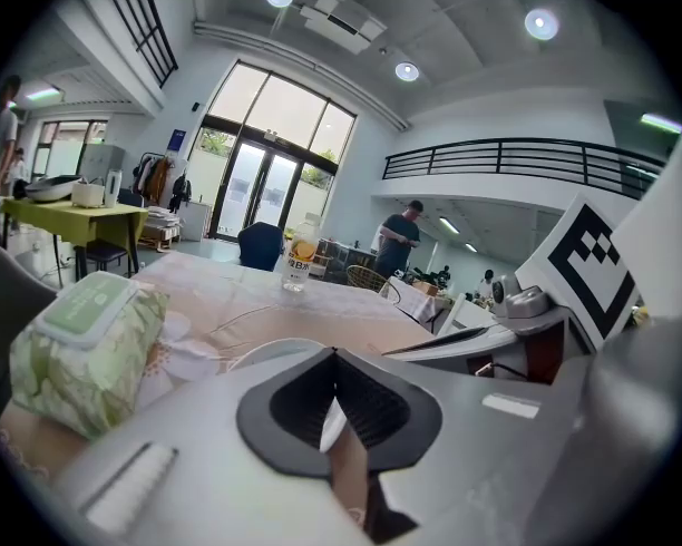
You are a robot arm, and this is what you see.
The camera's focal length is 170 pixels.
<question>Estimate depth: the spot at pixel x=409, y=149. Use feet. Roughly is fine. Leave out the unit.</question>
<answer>10</answer>
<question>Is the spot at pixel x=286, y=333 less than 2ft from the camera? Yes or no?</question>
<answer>Yes</answer>
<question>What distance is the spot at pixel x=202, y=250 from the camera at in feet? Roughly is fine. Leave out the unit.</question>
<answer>7</answer>
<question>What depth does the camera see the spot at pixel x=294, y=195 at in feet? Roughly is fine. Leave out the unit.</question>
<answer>10</answer>
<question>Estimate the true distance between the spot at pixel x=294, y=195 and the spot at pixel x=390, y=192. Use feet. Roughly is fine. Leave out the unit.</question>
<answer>7</answer>
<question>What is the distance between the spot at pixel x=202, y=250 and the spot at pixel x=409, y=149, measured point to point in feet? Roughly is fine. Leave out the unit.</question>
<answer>14</answer>
